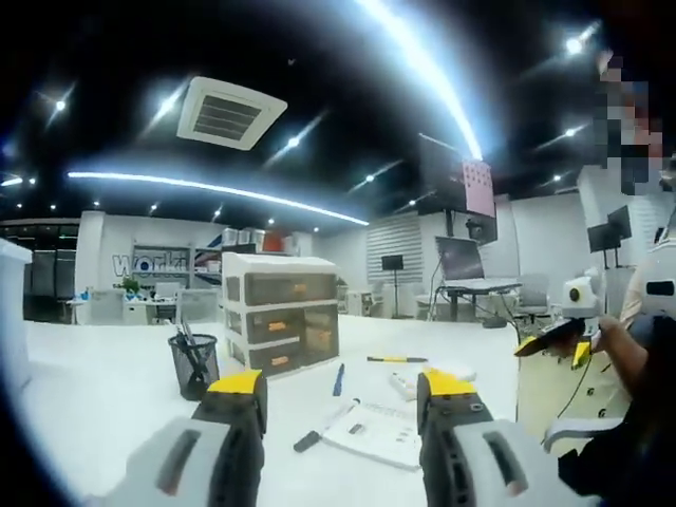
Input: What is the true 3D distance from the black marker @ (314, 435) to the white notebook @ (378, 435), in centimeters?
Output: 7.1
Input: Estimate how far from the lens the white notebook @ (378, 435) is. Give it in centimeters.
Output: 19.1
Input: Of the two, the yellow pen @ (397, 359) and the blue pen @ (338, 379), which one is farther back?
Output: yellow pen
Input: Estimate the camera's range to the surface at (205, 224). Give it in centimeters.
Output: 467.2
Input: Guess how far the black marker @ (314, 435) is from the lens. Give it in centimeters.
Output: 19.7
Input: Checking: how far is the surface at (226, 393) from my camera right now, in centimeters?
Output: 7.9
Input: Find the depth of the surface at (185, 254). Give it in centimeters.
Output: 410.9
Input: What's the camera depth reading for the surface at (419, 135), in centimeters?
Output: 83.3
